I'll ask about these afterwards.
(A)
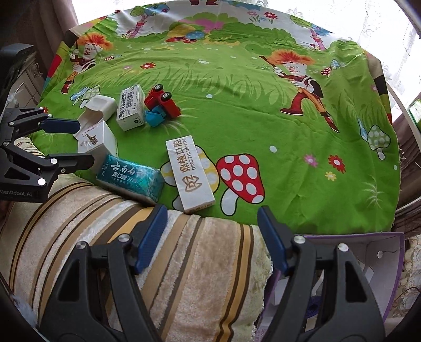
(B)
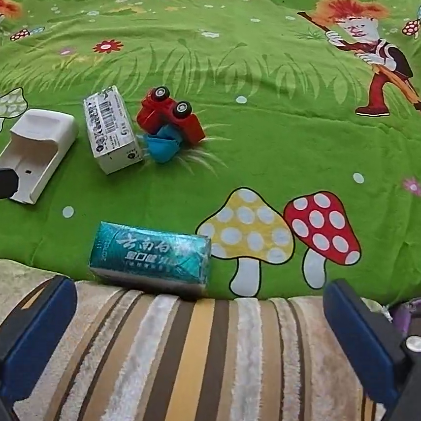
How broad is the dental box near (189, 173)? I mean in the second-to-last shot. To fit around the dental box near (189, 173), the fingers should spread 3.0 cm.
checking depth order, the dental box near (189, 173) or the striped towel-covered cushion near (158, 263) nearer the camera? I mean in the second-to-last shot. When the dental box near (189, 173) and the striped towel-covered cushion near (158, 263) are compared by distance to the camera, the closer is the striped towel-covered cushion.
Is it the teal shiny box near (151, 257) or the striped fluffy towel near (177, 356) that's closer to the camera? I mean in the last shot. Checking the teal shiny box near (151, 257) against the striped fluffy towel near (177, 356), the one with less depth is the striped fluffy towel.
